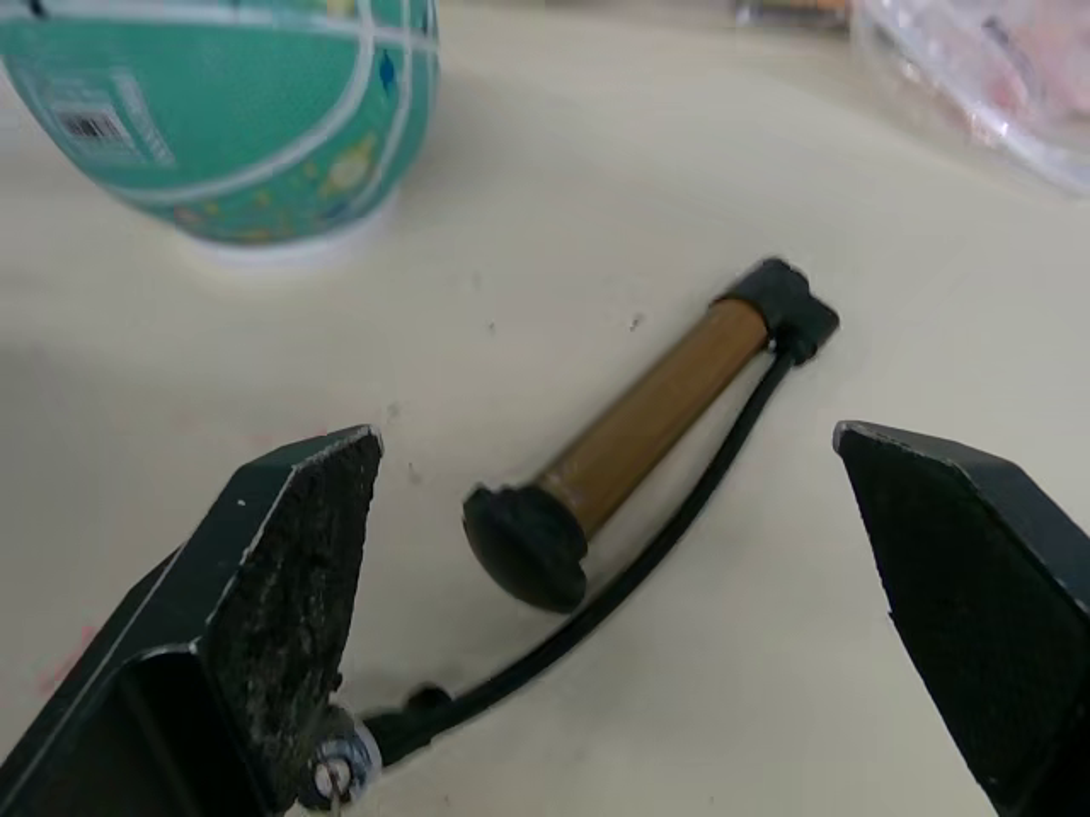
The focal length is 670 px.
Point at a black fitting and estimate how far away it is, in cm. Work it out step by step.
Position in the image: (774, 288)
Edges: (748, 274), (823, 343)
Size in the image = sqrt((823 - 748)**2 + (343 - 274)**2) = 102 px
True size ~ 4.1 cm
Depth = focal length * true size / size in the image = 670 * 4.1 / 102 = 26.9 cm
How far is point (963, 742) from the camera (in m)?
0.07
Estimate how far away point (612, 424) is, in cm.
21.6
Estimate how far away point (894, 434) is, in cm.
9.1
